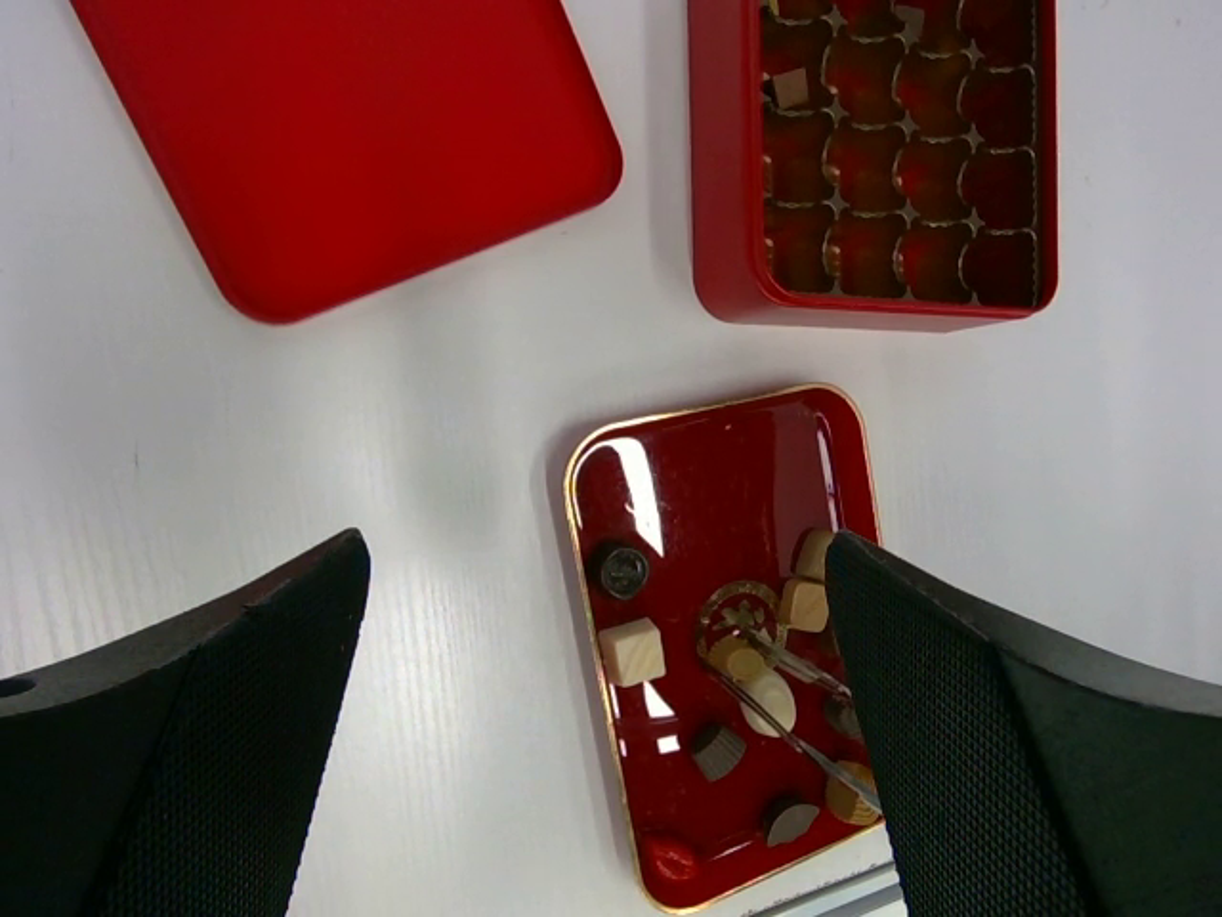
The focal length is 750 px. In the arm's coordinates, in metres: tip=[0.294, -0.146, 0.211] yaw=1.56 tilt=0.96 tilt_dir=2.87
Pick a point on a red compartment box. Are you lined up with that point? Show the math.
Red compartment box: pixel (923, 230)
Going straight down, the gripper lands at: (443, 518)
Gap right in the picture ≈ 0.225 m
Gap up in the picture ≈ 0.142 m
Picture right, in the arm's axes = (cos(yaw), sin(yaw)) = (cos(1.56), sin(1.56)) = (0.011, 1.000)
Picture up, in the arm's axes = (-sin(yaw), cos(yaw)) = (-1.000, 0.011)
Move = gap right · picture right + gap up · picture up = 0.225 · (0.011, 1.000) + 0.142 · (-1.000, 0.011) = (-0.140, 0.227) m
Goal = tip + move = (0.294, -0.146) + (-0.140, 0.227) = (0.154, 0.081) m
Distance to move = √((-0.140)² + 0.227²) = 0.267 m
Lined up (within 0.02 m)? 0.267 ≥ 0.02, so no
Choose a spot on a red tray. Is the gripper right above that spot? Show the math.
Red tray: pixel (715, 491)
Going straight down, the gripper lands at: (443, 518)
Gap right in the picture ≈ 0.134 m
Gap up in the picture ≈ 0.011 m
Picture right, in the arm's axes = (cos(yaw), sin(yaw)) = (cos(1.56), sin(1.56)) = (0.011, 1.000)
Picture up, in the arm's axes = (-sin(yaw), cos(yaw)) = (-1.000, 0.011)
Move = gap right · picture right + gap up · picture up = 0.134 · (0.011, 1.000) + 0.011 · (-1.000, 0.011) = (-0.010, 0.134) m
Goal = tip + move = (0.294, -0.146) + (-0.010, 0.134) = (0.284, -0.012) m
Distance to move = √((-0.010)² + 0.134²) = 0.134 m
Lined up (within 0.02 m)? 0.134 ≥ 0.02, so no
